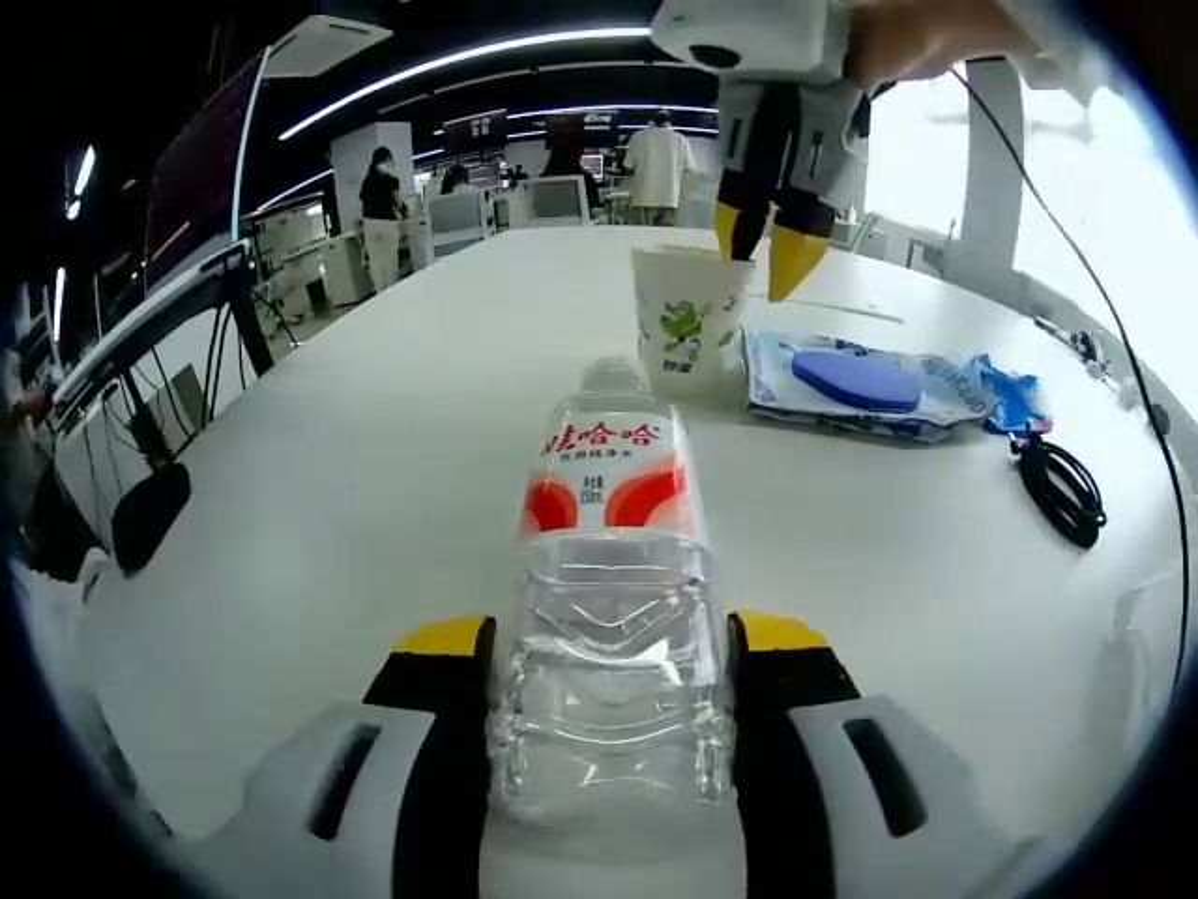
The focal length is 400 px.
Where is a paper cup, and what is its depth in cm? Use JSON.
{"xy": [687, 289], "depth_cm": 19.5}
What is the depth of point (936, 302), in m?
0.528
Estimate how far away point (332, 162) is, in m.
2.779
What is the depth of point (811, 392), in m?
0.227
